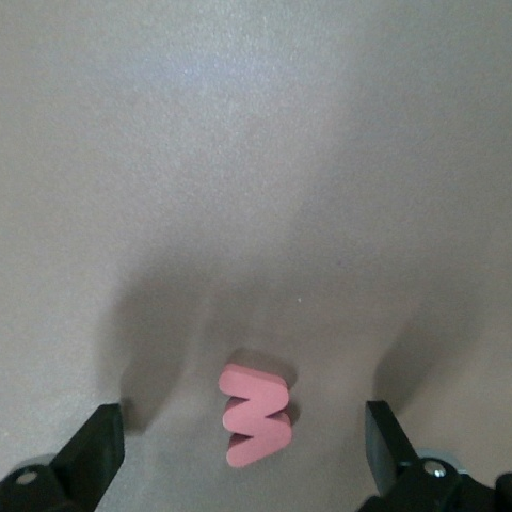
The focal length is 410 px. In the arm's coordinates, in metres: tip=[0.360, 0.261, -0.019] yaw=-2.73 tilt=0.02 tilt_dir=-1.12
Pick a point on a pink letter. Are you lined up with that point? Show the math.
Pink letter: at (259, 394)
Going straight down, the gripper lands at: (245, 407)
Offset right in the image ≈ 0.006 m
Offset up in the image ≈ 0.015 m
Image right, in the arm's axes = (cos(yaw), sin(yaw)) = (cos(-2.73), sin(-2.73)) = (-0.916, -0.400)
Image up, in the arm's axes = (-sin(yaw), cos(yaw)) = (0.400, -0.916)
Move = offset right × image right + offset up × image up = 0.006 × (-0.916, -0.400) + 0.015 × (0.400, -0.916) = (0.001, -0.016) m
Goal = tip + move = (0.360, 0.261) + (0.001, -0.016) = (0.361, 0.245) m
Length of the move = √(0.001² + (-0.016)²) = 0.016 m
Lined up (within 0.02 m)? 0.016 < 0.02, so yes
